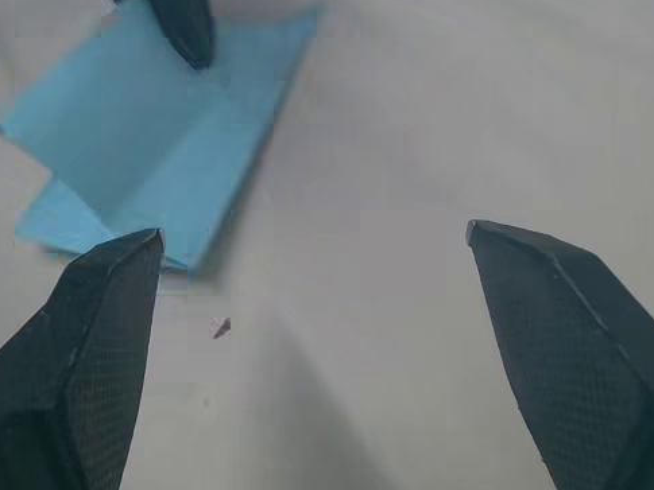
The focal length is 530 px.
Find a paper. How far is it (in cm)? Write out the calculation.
Location: (149, 142)
Edge pixels: (57, 67), (251, 164)
Size in the image = sqrt((251 - 57)**2 + (164 - 67)**2) = 217 px
Physical size ~ 7.4 cm
Depth = focal length * physical size / size in the image = 530 * 7.4 / 217 = 18.1 cm
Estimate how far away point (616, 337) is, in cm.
6.1
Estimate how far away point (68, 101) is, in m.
0.177
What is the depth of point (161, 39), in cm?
20.1
